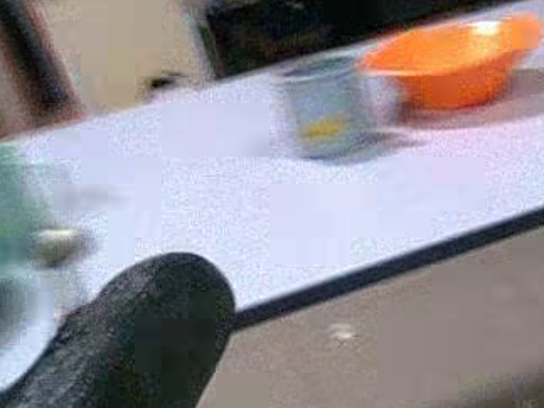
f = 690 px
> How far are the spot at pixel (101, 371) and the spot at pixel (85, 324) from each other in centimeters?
0.8 centimeters
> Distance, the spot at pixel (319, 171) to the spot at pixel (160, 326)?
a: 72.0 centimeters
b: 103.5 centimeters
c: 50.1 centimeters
c
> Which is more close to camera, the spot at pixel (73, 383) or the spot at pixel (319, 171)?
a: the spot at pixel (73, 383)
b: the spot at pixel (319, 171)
a
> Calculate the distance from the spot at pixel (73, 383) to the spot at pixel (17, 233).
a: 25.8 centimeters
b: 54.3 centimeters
b
